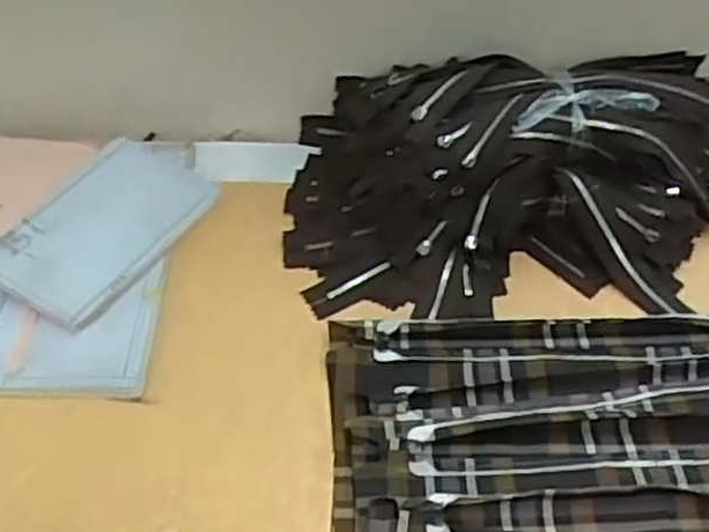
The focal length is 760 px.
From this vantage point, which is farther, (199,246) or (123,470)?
(199,246)

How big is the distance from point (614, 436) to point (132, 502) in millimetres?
323

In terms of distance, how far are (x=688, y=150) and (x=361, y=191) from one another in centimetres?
27.1

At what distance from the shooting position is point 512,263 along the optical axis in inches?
24.46

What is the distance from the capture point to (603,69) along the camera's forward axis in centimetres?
61.7

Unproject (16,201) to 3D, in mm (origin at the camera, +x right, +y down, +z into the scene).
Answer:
(-279, -53, 640)

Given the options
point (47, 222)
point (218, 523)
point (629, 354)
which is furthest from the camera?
point (47, 222)

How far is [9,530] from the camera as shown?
1.589 ft

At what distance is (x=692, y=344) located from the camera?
22.11 inches

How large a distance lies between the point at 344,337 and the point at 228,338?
0.087 m

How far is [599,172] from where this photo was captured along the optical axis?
603mm

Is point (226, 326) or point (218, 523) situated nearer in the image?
point (218, 523)

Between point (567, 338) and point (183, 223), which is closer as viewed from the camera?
point (567, 338)

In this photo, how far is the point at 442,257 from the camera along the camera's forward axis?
0.618 m

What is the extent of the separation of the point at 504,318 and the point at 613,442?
12.8 cm

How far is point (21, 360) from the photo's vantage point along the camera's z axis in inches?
22.03

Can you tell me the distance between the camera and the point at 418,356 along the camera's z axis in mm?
565

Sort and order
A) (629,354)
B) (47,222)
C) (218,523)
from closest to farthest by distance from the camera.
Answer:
(218,523) < (629,354) < (47,222)

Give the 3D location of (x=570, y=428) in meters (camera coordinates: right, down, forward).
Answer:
(0.147, 0.110, 0.509)

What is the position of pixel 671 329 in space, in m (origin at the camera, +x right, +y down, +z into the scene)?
(0.240, 0.048, 0.566)

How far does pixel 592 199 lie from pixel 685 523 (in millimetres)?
253

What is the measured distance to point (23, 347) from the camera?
0.566 metres

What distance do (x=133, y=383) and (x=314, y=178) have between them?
0.241 m
